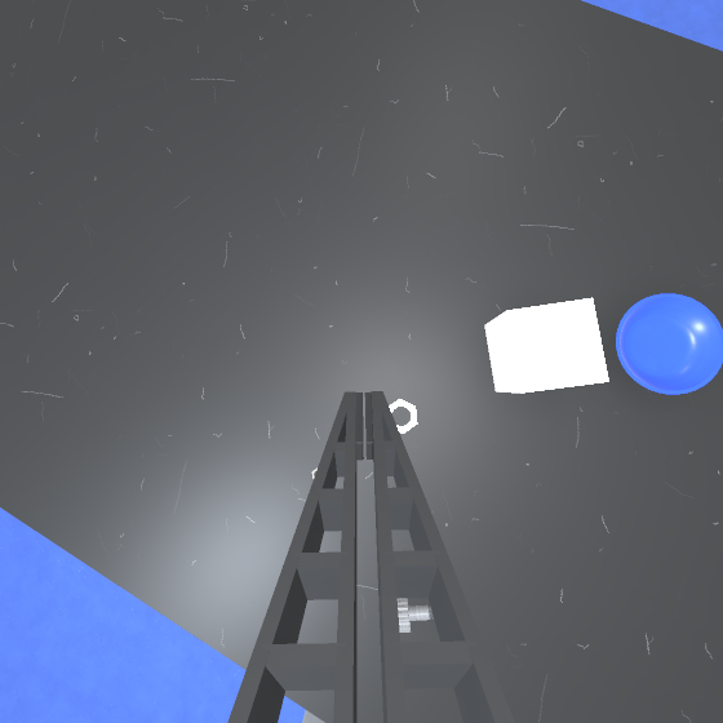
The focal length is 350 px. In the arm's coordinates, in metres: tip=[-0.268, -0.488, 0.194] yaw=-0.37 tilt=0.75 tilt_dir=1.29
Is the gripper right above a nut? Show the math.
Nut: pixel (412, 411)
Where the gripper would land if lowered straight down: (379, 392)
Offset right in the picture ≈ 0.028 m
Offset up in the picture ≈ -0.016 m
Picture right, in the arm's axes = (cos(yaw), sin(yaw)) = (cos(-0.37), sin(-0.37)) = (0.932, -0.362)
Picture up, in the arm's axes = (-sin(yaw), cos(yaw)) = (0.362, 0.932)
Move = offset right × picture right + offset up × picture up = 0.028 × (0.932, -0.362) + (-0.016) × (0.362, 0.932) = (0.020, -0.025) m
Target = tip + move = (-0.268, -0.488) + (0.020, -0.025) = (-0.248, -0.513) m
Length of the move = √(0.020² + (-0.025)²) = 0.032 m
Lined up (within 0.02 m)? 0.032 ≥ 0.02, so no
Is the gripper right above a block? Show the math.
Block: pixel (546, 347)
Where the gripper would land if lowered straight down: (379, 392)
Offset right in the picture ≈ 0.119 m
Offset up in the picture ≈ 0.030 m
Picture right, in the arm's axes = (cos(yaw), sin(yaw)) = (cos(-0.37), sin(-0.37)) = (0.932, -0.362)
Picture up, in the arm's axes = (-sin(yaw), cos(yaw)) = (0.362, 0.932)
Move = offset right × picture right + offset up × picture up = 0.119 × (0.932, -0.362) + 0.030 × (0.362, 0.932) = (0.122, -0.015) m
Target = tip + move = (-0.268, -0.488) + (0.122, -0.015) = (-0.146, -0.503) m
Length of the move = √(0.122² + (-0.015)²) = 0.123 m
Lined up (within 0.02 m)? 0.123 ≥ 0.02, so no
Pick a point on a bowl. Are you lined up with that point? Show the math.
Bowl: pixel (670, 344)
Where the gripper would land if lowered straight down: (379, 392)
Offset right in the picture ≈ 0.241 m
Offset up in the picture ≈ 0.037 m
Picture right, in the arm's axes = (cos(yaw), sin(yaw)) = (cos(-0.37), sin(-0.37)) = (0.932, -0.362)
Picture up, in the arm's axes = (-sin(yaw), cos(yaw)) = (0.362, 0.932)
Move = offset right × picture right + offset up × picture up = 0.241 × (0.932, -0.362) + 0.037 × (0.362, 0.932) = (0.238, -0.053) m
Target = tip + move = (-0.268, -0.488) + (0.238, -0.053) = (-0.030, -0.541) m
Length of the move = √(0.238² + (-0.053)²) = 0.244 m
Lined up (within 0.02 m)? 0.244 ≥ 0.02, so no
